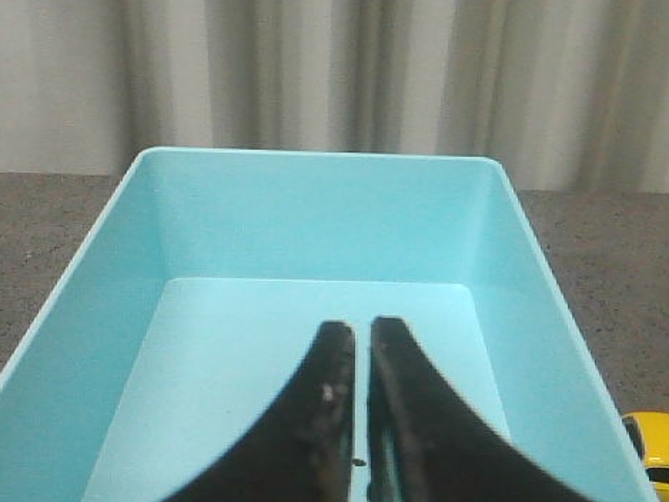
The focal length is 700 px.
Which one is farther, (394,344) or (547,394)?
(547,394)

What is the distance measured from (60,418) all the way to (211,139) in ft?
1.092

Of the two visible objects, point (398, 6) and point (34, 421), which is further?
point (398, 6)

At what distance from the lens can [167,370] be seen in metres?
0.433

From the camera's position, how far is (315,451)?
0.073 meters

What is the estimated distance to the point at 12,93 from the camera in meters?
0.605

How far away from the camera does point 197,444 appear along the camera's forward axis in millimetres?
385

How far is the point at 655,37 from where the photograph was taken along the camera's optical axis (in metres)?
0.596

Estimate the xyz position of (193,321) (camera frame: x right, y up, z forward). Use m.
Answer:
(-0.093, -0.046, 0.472)

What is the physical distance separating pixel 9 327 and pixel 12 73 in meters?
0.242

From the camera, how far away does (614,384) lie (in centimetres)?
44.5

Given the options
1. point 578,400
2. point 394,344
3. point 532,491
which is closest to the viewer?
point 532,491

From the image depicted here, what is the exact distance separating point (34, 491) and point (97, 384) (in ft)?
0.254

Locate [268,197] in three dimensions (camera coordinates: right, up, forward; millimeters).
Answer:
(-45, 37, 480)

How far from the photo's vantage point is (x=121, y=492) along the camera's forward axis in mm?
358

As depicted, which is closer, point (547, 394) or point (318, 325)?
point (547, 394)

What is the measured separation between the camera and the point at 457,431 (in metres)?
0.077

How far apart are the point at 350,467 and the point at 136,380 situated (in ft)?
1.240

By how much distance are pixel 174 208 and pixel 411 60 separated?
250 millimetres

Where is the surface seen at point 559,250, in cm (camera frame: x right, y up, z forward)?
(18.7, 0.1, 57.9)

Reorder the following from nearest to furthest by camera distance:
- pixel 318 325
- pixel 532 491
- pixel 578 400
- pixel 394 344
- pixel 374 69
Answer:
pixel 532 491, pixel 394 344, pixel 578 400, pixel 318 325, pixel 374 69

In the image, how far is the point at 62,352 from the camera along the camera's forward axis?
33.3cm

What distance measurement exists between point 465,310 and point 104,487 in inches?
9.99
